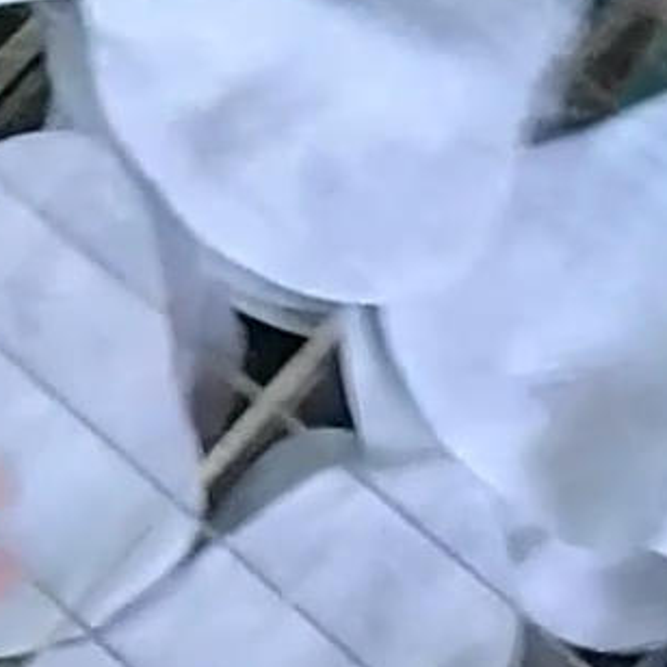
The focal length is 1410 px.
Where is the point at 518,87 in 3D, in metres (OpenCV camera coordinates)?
(0.126, -0.167, 0.959)

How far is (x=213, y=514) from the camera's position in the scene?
0.92m

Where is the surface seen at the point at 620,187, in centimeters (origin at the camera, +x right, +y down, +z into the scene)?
(19.1, -9.8, 93.4)

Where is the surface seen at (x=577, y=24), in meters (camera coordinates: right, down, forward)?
(0.169, -0.213, 0.977)

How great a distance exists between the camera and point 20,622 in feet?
2.97

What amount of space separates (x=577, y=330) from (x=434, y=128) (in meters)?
0.17

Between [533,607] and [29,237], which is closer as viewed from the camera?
[533,607]

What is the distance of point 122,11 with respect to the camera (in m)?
0.97

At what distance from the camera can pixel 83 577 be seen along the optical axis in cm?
91.6

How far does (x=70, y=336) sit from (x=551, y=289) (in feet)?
1.06

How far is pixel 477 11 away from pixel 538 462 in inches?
12.33

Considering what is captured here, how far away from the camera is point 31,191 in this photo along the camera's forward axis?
997 mm

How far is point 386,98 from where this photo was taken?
95.4cm

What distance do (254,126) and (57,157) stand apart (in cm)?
15.0

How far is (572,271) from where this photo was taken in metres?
0.92

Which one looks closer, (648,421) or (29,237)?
(648,421)

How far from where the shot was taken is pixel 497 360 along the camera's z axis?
35.83 inches

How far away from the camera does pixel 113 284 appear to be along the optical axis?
971 millimetres

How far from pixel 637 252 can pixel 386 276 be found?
166mm

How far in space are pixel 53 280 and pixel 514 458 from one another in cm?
33.5
